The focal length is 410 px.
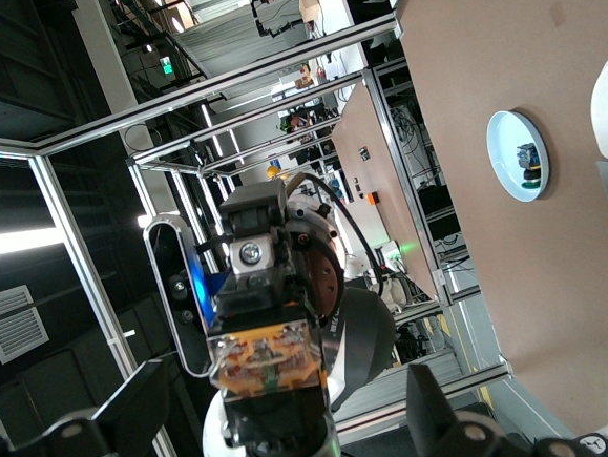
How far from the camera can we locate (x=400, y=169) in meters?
1.918

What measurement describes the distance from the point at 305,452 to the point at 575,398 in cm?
104.2

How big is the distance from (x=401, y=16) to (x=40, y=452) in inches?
50.37

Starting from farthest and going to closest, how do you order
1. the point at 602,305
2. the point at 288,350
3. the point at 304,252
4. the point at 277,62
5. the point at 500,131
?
1. the point at 277,62
2. the point at 500,131
3. the point at 602,305
4. the point at 304,252
5. the point at 288,350

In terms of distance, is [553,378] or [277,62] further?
[277,62]

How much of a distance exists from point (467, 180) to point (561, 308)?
405mm

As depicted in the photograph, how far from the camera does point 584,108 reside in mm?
567

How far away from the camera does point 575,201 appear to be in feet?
2.161

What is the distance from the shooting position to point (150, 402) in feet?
0.448

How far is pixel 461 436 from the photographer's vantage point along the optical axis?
0.333 feet

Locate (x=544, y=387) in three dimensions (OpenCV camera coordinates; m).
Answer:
(0.643, 0.424, 1.060)

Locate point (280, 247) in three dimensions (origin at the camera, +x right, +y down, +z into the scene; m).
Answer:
(-0.010, 0.008, 0.174)

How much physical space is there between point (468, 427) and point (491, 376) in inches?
55.19

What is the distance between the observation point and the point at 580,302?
751 millimetres

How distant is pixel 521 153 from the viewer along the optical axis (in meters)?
0.730

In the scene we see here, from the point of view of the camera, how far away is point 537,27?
60.6 cm

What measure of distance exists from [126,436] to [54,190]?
135.1 cm

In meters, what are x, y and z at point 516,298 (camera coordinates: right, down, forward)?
(0.557, 0.184, 1.045)

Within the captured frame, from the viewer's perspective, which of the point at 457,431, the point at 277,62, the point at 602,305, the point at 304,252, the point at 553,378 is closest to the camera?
the point at 457,431

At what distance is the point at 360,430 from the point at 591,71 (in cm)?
114.9

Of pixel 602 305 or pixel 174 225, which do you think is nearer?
pixel 174 225

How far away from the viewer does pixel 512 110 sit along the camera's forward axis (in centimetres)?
74.9

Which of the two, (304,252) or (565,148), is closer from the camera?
(304,252)
